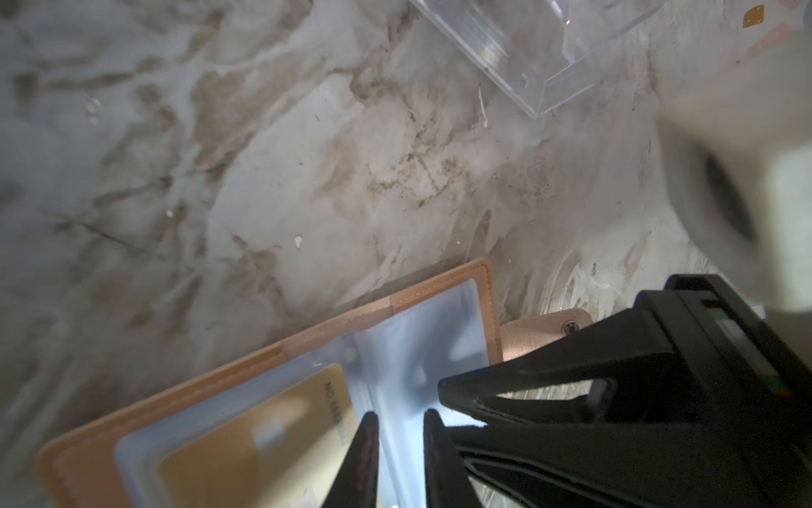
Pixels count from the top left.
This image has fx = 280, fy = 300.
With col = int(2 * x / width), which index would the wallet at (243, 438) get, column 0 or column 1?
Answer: column 0
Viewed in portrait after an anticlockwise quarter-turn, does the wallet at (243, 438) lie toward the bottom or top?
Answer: bottom
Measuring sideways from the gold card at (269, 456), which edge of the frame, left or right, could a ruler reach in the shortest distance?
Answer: left
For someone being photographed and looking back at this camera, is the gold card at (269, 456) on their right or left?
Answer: right
